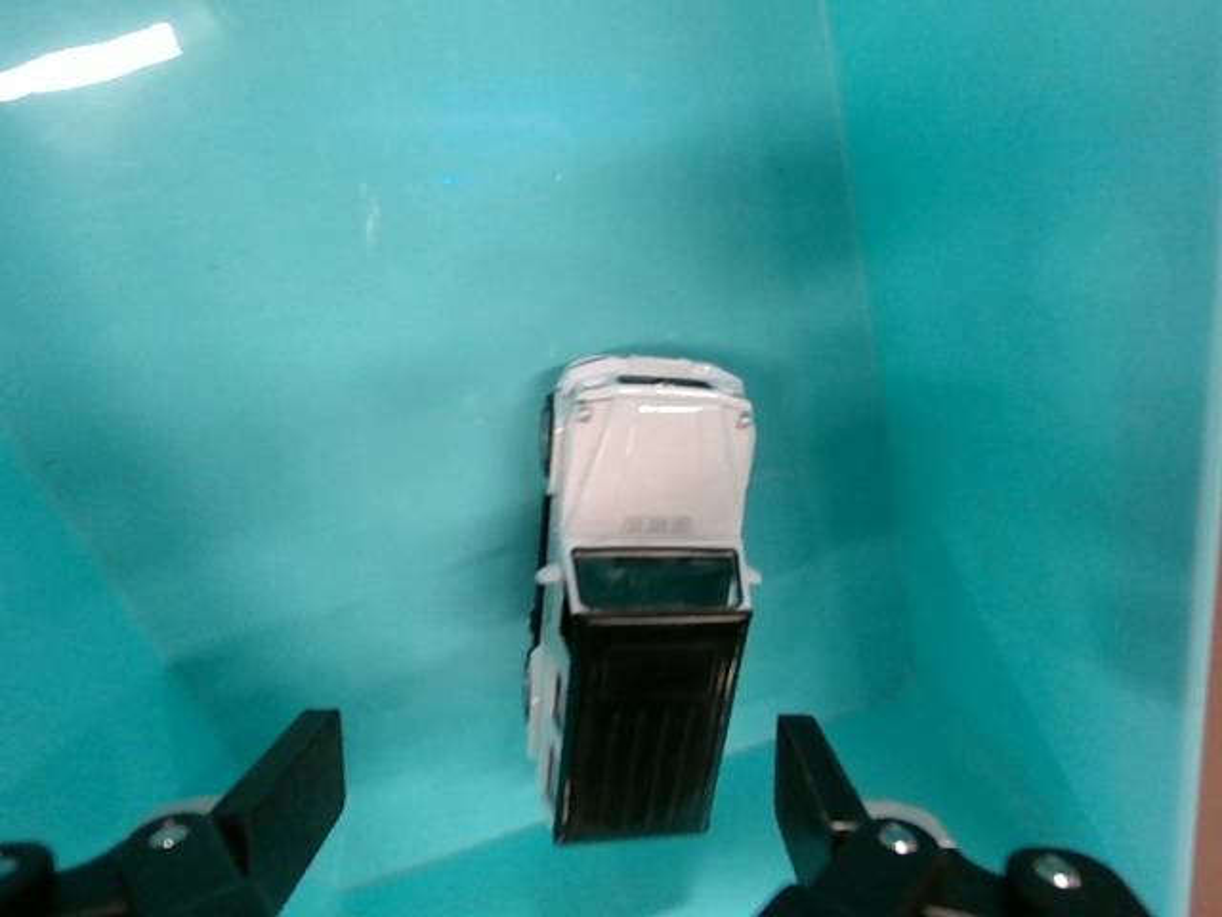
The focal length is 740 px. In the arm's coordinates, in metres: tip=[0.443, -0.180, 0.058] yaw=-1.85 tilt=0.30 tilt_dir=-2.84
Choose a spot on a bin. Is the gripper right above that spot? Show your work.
Bin: at (316, 247)
Going straight down, the gripper lands at: (560, 695)
Error right in the image ≈ -0.050 m
Error up in the image ≈ 0.100 m
Image right, in the arm's axes = (cos(yaw), sin(yaw)) = (cos(-1.85), sin(-1.85)) = (-0.276, -0.961)
Image up, in the arm's axes = (-sin(yaw), cos(yaw)) = (0.961, -0.276)
Move = error right · image right + error up · image up = -0.050 · (-0.276, -0.961) + 0.100 · (0.961, -0.276) = (0.110, 0.020) m
Target = tip + move = (0.443, -0.180) + (0.110, 0.020) = (0.553, -0.160) m
Distance to move = √(0.110² + 0.020²) = 0.112 m
Lined up (within 0.02 m)? 0.112 ≥ 0.02, so no
